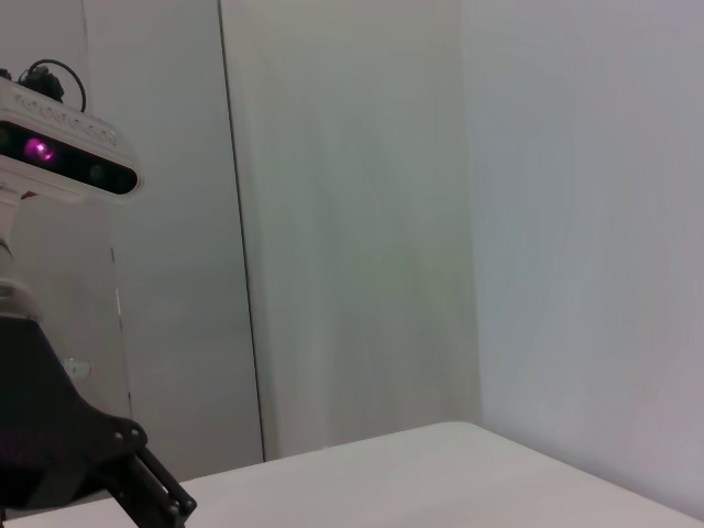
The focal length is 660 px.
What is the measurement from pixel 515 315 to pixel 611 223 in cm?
15.5

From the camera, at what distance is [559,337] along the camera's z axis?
62.7cm

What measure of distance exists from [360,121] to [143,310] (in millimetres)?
790

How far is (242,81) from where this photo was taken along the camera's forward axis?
62.96 inches

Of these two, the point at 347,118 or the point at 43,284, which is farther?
the point at 43,284

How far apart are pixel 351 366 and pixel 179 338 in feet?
1.883

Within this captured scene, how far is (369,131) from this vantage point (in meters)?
1.157

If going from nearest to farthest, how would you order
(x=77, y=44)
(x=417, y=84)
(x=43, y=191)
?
(x=43, y=191) → (x=417, y=84) → (x=77, y=44)

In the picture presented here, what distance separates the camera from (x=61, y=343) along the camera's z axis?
1571mm

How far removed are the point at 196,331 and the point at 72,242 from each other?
0.363 metres

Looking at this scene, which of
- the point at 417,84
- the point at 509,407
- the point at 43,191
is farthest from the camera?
the point at 417,84

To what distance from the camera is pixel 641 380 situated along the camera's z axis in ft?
1.811

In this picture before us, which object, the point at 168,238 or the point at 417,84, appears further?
the point at 168,238

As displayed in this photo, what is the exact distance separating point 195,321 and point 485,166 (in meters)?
1.171

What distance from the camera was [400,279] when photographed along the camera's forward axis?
112.3 centimetres

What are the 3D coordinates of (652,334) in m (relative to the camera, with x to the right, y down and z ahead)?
(0.234, 0.055, 0.537)

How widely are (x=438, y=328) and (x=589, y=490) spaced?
474mm

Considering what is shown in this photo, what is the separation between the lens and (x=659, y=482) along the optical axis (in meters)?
0.549

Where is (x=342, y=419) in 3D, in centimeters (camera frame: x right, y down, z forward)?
(-3.4, 31.5, 136.7)

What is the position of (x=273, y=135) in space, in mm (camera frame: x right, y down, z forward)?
(-193, -293, 1494)

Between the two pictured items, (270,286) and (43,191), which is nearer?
(43,191)

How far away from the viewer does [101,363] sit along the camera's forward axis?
1.610 metres

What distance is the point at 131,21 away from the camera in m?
1.581
